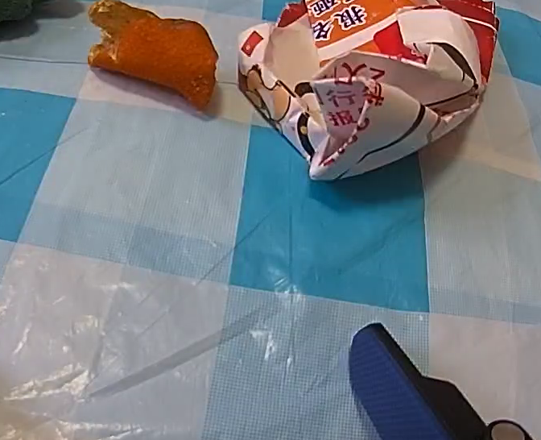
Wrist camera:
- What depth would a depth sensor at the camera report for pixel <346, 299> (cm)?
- Approximately 12.8cm
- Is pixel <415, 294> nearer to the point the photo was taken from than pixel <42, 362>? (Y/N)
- N
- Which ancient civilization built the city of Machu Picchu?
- The Inca civilization built Machu Picchu.
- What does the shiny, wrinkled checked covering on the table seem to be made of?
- Thin plastic
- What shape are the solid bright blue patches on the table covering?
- They are roughly square or rectangular.
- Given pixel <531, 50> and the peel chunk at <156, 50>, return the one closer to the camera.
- The peel chunk at <156, 50>
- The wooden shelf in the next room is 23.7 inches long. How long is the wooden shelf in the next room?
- 23.7 inches
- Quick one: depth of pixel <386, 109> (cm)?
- Approximately 11.5cm
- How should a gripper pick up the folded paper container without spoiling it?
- Gently, without crushing it
